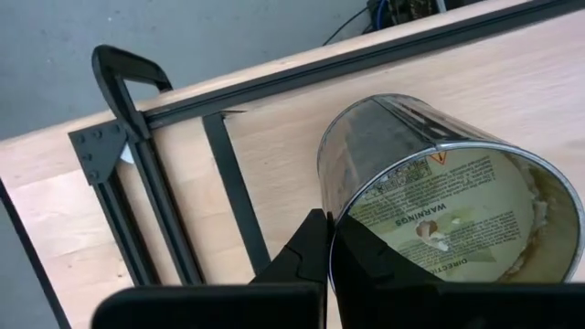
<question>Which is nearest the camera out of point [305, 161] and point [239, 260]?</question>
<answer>point [305, 161]</answer>
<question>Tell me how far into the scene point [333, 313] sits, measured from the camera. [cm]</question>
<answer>22.1</answer>
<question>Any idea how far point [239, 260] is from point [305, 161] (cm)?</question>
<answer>22.1</answer>
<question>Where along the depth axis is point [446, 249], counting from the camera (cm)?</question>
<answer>12.4</answer>
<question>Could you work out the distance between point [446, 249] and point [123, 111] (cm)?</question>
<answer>30.4</answer>
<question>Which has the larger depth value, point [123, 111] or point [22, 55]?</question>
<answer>point [22, 55]</answer>
